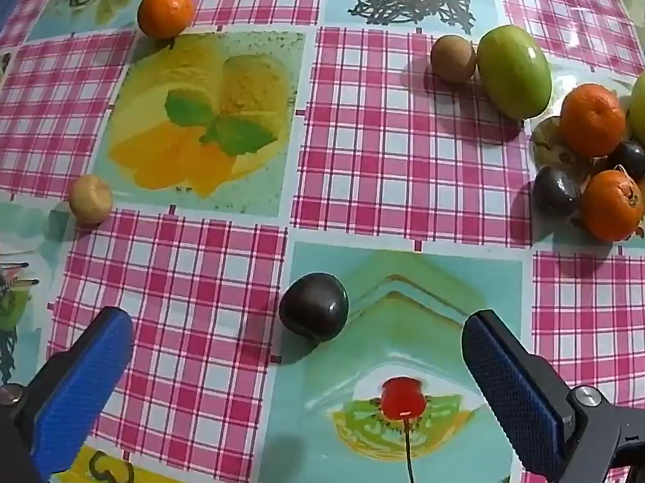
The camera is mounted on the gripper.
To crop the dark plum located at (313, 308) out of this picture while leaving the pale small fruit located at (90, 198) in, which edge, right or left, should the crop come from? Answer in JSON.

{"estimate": "right"}

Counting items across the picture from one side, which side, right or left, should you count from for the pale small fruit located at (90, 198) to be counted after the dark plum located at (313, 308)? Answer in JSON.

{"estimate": "right"}

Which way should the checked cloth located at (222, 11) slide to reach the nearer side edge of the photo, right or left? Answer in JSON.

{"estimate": "left"}

